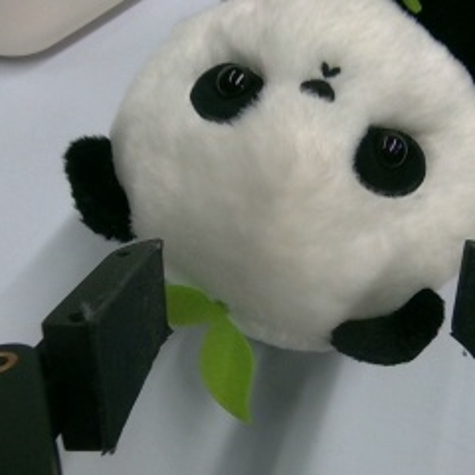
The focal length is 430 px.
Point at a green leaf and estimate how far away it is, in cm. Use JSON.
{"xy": [214, 343], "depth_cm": 12.8}
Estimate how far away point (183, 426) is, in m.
0.161
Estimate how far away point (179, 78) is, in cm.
12.2
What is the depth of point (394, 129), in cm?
12.3
